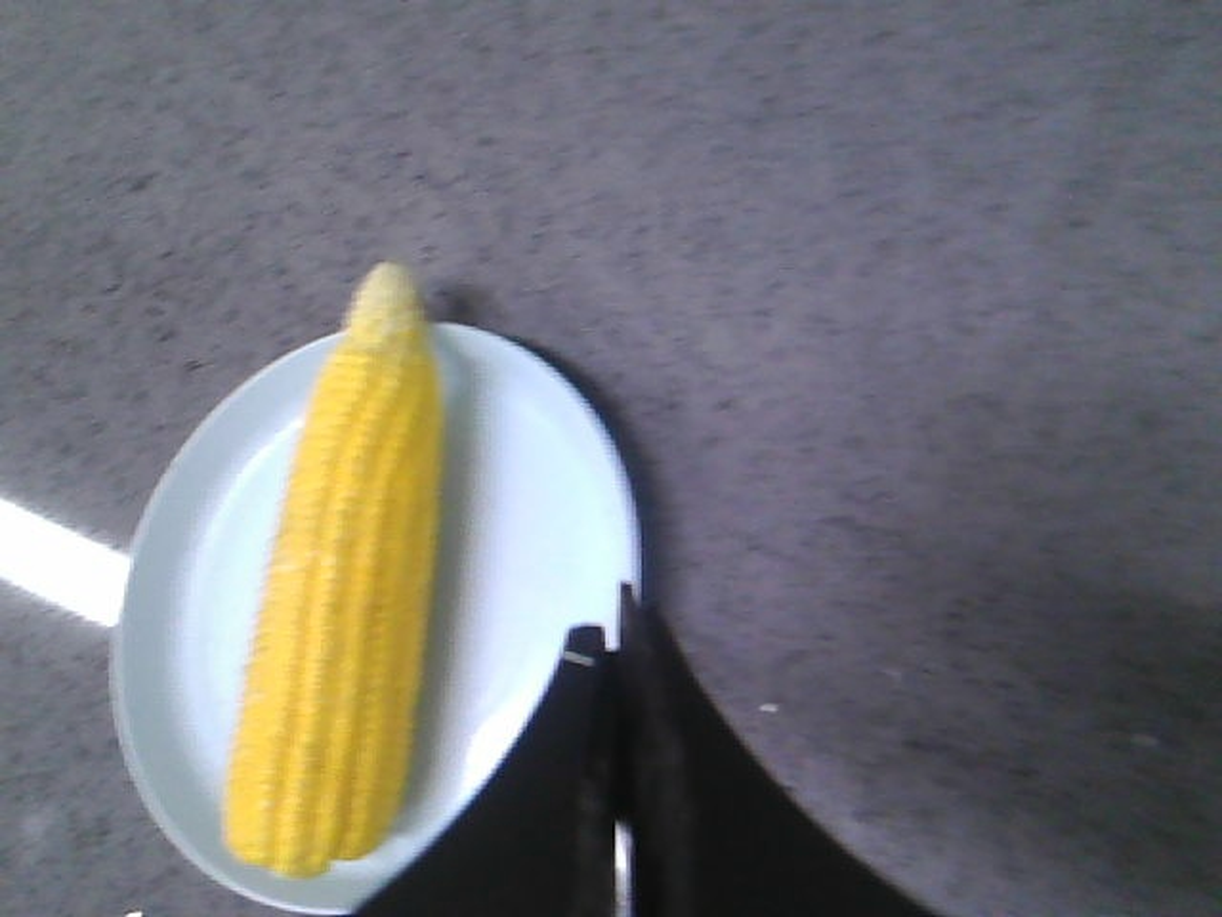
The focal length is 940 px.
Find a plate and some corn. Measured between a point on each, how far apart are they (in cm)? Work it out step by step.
Plate: pixel (541, 539), depth: about 30.9 cm
Corn: pixel (319, 753), depth: about 26.1 cm
Gap in the image plane: about 7.9 cm
Depth gap = 30.9 - 26.1 = 4.8 cm
Total distance = sqrt(gap in the image plane^2 + depth gap^2) = sqrt(7.9^2 + 4.8^2) = 9.2 cm
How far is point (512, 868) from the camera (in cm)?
6.7
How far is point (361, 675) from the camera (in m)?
0.269
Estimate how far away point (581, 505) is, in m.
0.301
